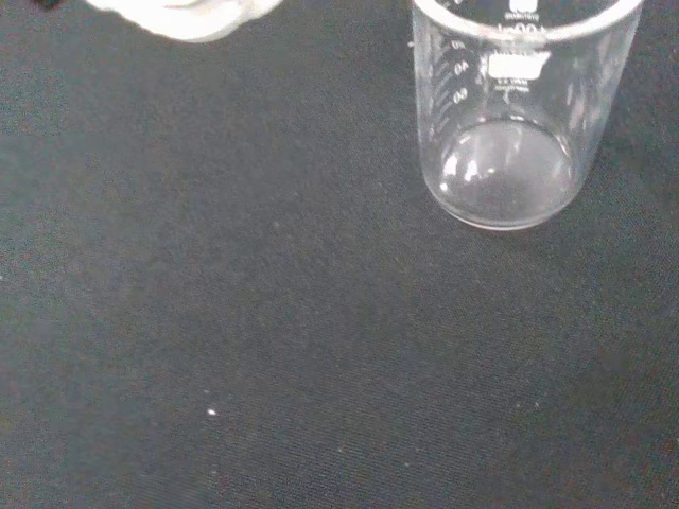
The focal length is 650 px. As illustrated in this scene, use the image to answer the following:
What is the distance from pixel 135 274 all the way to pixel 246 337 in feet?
0.15

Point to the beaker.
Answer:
(517, 117)

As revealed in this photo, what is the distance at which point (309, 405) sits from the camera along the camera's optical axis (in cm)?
18.3

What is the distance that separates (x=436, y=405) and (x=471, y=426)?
0.01 metres

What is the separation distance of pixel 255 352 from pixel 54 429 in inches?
2.41

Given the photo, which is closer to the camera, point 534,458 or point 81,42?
point 534,458

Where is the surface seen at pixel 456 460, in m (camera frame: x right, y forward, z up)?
(0.030, 0.170, -0.054)

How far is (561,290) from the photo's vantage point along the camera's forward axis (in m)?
0.19

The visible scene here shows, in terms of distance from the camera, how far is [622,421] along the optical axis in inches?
6.70

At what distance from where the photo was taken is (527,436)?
17.1 cm

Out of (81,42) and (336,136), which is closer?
(336,136)

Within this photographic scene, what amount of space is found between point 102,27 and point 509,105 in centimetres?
19.0

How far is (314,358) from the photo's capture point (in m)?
0.19

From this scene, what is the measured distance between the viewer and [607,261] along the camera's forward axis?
0.19m

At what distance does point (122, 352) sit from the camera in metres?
0.20

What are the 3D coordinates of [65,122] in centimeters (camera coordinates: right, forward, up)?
(-10.6, 25.0, 5.1)

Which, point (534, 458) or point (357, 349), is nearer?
point (534, 458)

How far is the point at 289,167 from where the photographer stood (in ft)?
0.74
